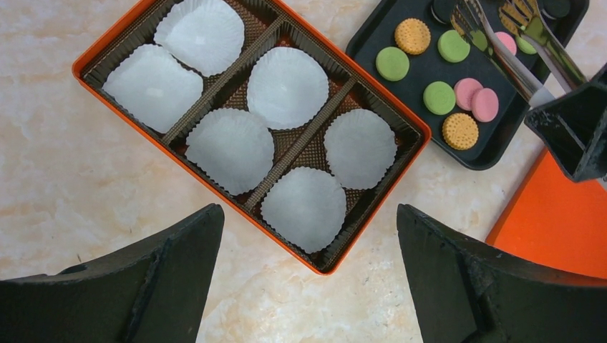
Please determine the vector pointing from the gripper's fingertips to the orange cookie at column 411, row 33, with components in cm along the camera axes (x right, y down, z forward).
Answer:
(13.5, -20.0, 25.4)
